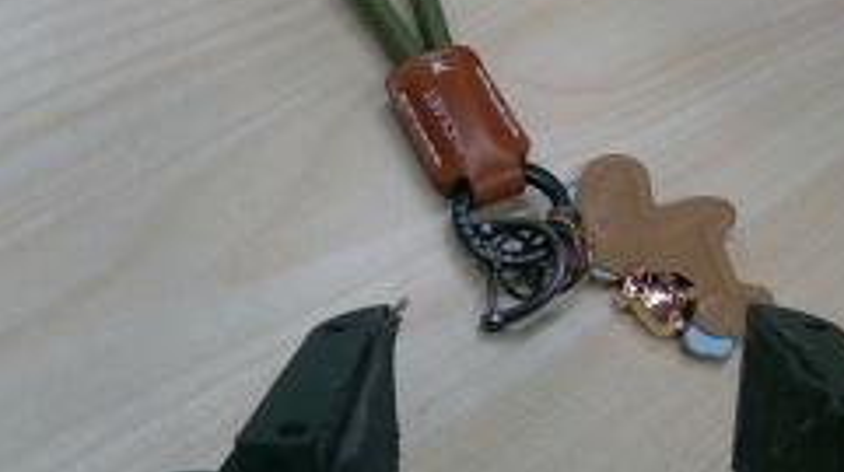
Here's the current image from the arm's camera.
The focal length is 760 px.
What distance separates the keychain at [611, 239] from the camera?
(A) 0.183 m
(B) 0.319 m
(A) 0.183 m
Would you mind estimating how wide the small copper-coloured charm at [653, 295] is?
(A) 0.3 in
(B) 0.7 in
(B) 0.7 in
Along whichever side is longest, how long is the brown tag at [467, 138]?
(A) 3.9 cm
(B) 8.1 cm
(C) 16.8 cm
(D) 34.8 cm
(A) 3.9 cm
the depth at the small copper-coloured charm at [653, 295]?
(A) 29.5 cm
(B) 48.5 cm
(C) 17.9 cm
(C) 17.9 cm
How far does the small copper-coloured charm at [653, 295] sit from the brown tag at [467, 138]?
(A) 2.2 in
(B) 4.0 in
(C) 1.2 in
(A) 2.2 in
